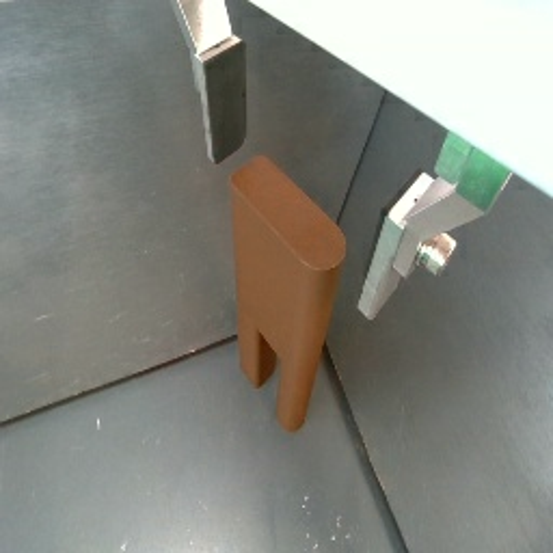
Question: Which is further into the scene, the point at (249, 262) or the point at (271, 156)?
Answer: point at (271, 156)

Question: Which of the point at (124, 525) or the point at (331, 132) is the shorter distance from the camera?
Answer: point at (124, 525)

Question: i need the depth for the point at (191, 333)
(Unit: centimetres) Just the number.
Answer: 28

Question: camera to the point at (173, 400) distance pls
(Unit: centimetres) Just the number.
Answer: 27

